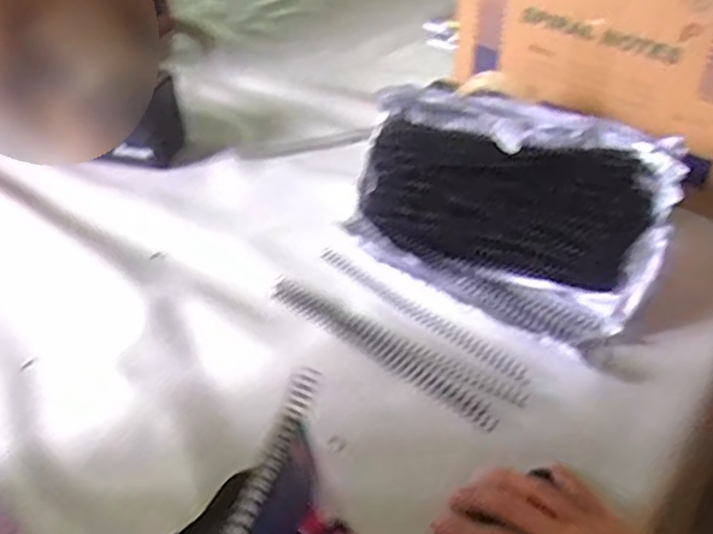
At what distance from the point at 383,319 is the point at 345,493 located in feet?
0.552

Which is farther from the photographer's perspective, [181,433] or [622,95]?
[622,95]

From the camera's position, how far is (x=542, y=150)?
2.056ft

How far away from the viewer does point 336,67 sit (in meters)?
0.983

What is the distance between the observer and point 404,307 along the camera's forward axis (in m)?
0.607

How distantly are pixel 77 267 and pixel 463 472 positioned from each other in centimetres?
39.4

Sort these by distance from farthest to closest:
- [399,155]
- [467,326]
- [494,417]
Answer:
1. [399,155]
2. [467,326]
3. [494,417]

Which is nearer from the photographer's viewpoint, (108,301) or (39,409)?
(39,409)

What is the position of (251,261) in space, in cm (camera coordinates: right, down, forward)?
(-9.7, -0.5, 65.3)

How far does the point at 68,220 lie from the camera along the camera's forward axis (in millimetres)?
708

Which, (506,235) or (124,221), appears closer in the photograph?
(506,235)

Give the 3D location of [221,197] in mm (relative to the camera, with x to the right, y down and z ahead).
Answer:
(-142, -73, 742)

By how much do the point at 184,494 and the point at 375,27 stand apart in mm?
840

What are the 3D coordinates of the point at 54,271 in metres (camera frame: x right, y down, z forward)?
(-0.276, 0.004, 0.647)

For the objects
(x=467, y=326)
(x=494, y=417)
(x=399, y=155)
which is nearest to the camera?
(x=494, y=417)

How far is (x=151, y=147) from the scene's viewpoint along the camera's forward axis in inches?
30.64

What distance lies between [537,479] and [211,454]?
0.227 meters

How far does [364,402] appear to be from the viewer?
527 mm

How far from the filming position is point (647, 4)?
0.639 m

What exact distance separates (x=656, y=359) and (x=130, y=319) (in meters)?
0.428

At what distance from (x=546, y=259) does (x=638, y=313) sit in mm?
86

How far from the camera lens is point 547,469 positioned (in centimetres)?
47.0

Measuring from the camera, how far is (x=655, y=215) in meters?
0.599
